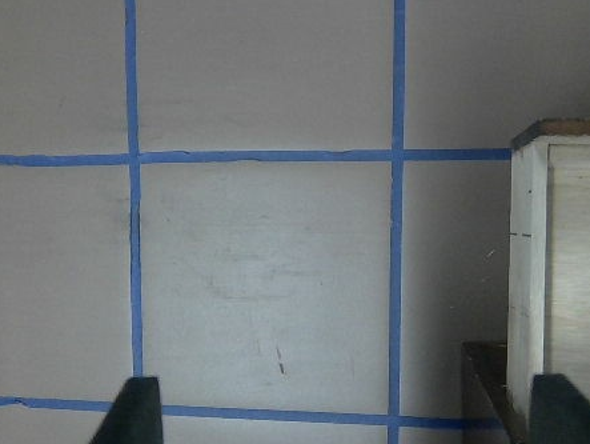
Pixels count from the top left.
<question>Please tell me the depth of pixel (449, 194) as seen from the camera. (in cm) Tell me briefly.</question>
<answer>The estimated depth of pixel (449, 194) from the camera is 53.6 centimetres.</answer>
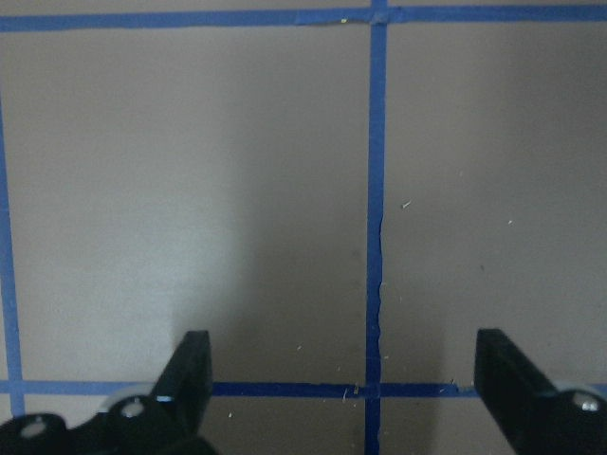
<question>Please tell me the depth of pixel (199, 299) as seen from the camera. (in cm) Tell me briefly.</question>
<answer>The estimated depth of pixel (199, 299) from the camera is 28.8 centimetres.</answer>
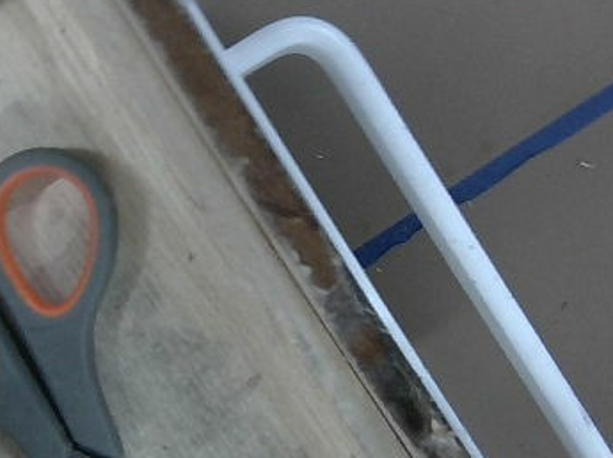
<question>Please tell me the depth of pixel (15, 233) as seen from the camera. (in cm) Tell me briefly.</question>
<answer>The estimated depth of pixel (15, 233) from the camera is 23.8 centimetres.</answer>
